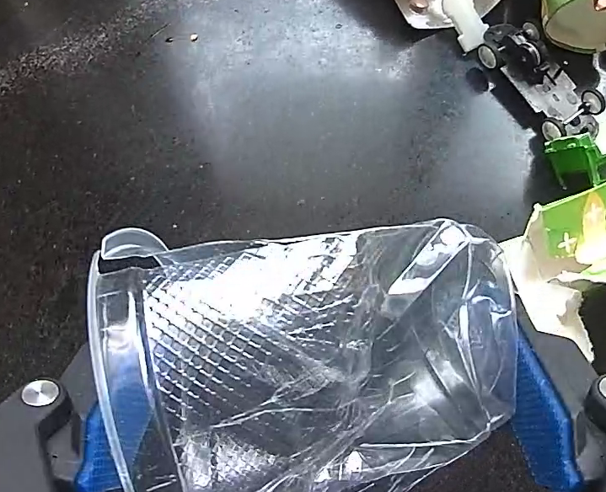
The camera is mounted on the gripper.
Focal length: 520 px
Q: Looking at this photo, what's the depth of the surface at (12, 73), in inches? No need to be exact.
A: I'd say 9 inches.
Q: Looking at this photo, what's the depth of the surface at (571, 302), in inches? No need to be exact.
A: I'd say 7 inches.
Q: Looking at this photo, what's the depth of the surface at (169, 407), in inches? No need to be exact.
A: I'd say 3 inches.
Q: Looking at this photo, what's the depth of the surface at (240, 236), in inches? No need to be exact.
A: I'd say 8 inches.
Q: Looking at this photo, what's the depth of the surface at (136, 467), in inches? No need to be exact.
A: I'd say 3 inches.
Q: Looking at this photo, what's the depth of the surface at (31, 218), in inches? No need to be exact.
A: I'd say 8 inches.
